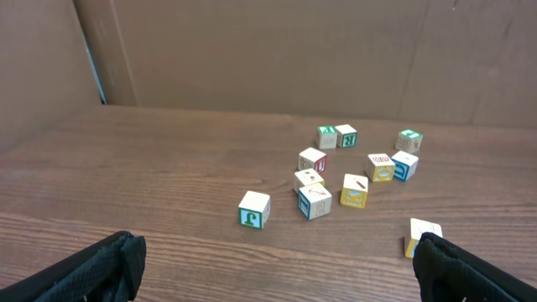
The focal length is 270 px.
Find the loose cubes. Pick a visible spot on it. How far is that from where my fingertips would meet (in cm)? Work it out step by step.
Where the fingertips would meet: pixel (267, 248), depth ≈ 9.5 cm
Loose cubes: pixel (354, 190), depth ≈ 34.3 cm
Ahead = object depth − fingertip depth = 34.3 − 9.5 = 24.8 cm
Right of the fingertips ≈ 10.7 cm
Down from the fingertips ≈ 1.5 cm
Distance = √(ahead² + right² + down²) = √(24.8² + 10.7² + 1.5²) = 27.1 cm
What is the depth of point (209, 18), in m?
0.579
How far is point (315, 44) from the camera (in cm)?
55.7
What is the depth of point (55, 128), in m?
0.570
